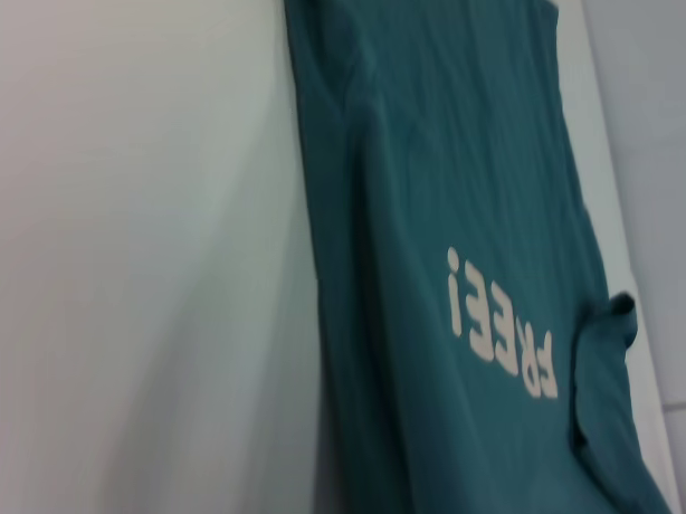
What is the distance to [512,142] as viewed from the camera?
0.526m

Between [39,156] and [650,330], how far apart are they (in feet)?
2.988

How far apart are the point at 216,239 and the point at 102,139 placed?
44mm

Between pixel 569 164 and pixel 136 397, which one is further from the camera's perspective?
pixel 569 164

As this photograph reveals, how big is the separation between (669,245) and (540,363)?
0.594 meters

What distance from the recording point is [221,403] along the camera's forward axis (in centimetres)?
18.7

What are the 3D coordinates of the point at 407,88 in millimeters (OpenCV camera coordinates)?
(33, -88, 357)

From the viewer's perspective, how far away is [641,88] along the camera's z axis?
1.042 metres

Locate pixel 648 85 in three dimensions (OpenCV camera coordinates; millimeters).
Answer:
(456, -257, 1037)

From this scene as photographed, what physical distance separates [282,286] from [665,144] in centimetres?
92.5

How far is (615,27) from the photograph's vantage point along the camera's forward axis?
1.099 metres

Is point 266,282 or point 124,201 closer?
point 124,201

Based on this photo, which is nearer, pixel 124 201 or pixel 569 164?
pixel 124 201

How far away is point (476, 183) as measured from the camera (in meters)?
0.429

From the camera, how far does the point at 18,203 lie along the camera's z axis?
0.487ft

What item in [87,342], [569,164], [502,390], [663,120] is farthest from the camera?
[663,120]

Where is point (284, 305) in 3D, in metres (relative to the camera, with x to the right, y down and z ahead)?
(-0.019, 0.016, 0.223)

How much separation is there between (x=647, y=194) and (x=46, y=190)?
976 millimetres

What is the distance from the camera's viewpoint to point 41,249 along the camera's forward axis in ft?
0.494

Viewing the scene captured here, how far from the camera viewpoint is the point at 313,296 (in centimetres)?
23.9

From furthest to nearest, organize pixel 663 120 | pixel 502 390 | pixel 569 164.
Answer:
pixel 663 120 > pixel 569 164 > pixel 502 390

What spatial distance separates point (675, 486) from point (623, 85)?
1.940 feet

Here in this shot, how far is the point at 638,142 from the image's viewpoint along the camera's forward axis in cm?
102.1
